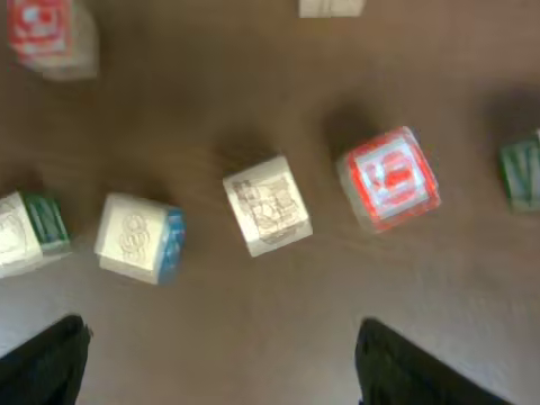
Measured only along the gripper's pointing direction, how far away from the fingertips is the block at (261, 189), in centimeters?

8 centimeters.

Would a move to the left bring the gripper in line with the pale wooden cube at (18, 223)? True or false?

True.

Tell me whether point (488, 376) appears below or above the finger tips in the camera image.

Below.

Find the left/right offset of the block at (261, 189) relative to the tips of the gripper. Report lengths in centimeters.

Right 2 centimeters.

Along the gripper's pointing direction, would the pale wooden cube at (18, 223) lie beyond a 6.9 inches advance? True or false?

False.

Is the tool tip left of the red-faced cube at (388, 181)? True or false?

True.

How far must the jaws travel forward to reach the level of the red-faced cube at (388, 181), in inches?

3 inches.

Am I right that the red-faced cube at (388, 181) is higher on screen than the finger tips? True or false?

True.

